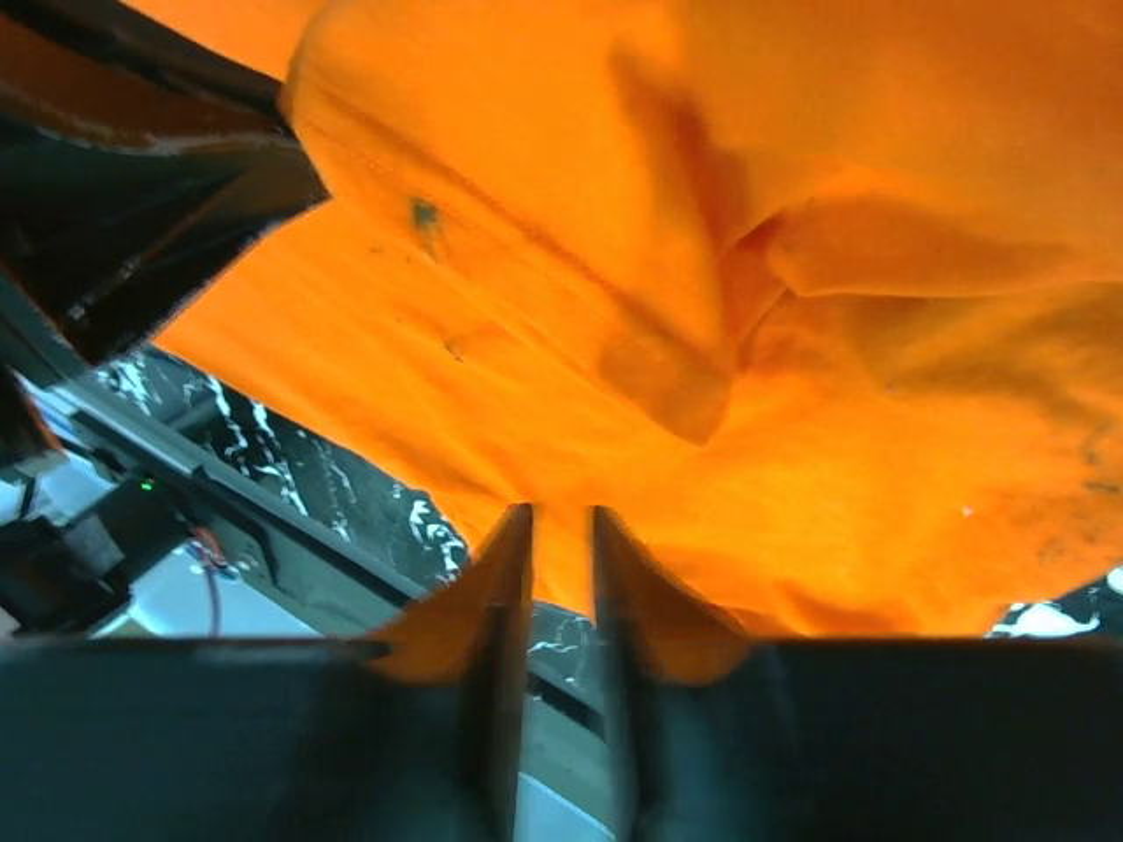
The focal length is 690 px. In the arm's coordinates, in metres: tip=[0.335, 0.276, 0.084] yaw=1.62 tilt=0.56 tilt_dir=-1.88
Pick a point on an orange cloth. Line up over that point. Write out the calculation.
Orange cloth: at (746, 276)
Where the gripper would land: (674, 376)
Offset right in the picture ~ 0.016 m
Offset up in the picture ~ 0.035 m
Picture right, in the arm's axes = (cos(yaw), sin(yaw)) = (cos(1.62), sin(1.62)) = (-0.049, 0.999)
Picture up, in the arm's axes = (-sin(yaw), cos(yaw)) = (-0.999, -0.049)
Move = offset right * picture right + offset up * picture up = 0.016 * (-0.049, 0.999) + 0.035 * (-0.999, -0.049) = (-0.036, 0.014) m
Goal = tip + move = (0.335, 0.276) + (-0.036, 0.014) = (0.299, 0.290) m
Distance to move = sqrt((-0.036)**2 + 0.014**2) = 0.039 m
Lined up to begin with (within 0.02 m)? 0.039 >= 0.02, so no
